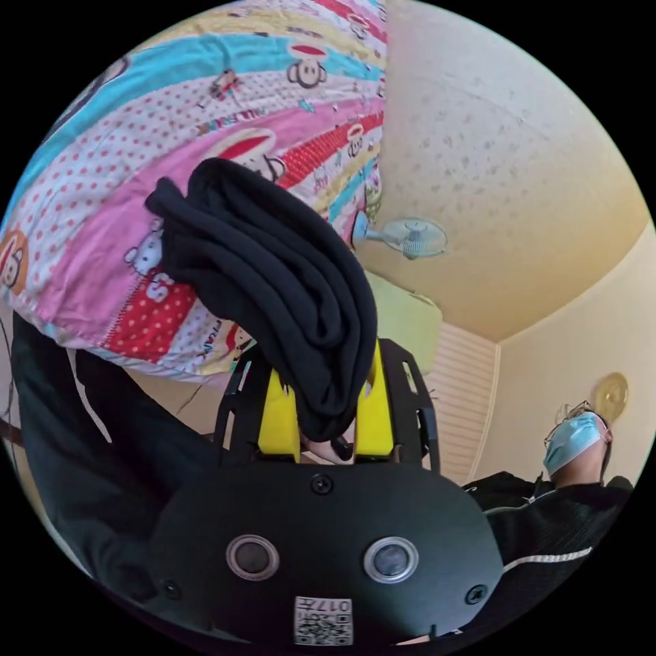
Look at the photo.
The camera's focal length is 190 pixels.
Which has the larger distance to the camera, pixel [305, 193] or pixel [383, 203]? pixel [383, 203]
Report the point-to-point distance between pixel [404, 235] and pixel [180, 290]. 4.5 feet
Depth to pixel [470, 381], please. 7.6 feet
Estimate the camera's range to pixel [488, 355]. 7.9 feet
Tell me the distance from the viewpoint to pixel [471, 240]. 4.3 feet
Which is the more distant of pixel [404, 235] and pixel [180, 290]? pixel [404, 235]
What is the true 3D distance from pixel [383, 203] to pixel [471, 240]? 2.8 feet
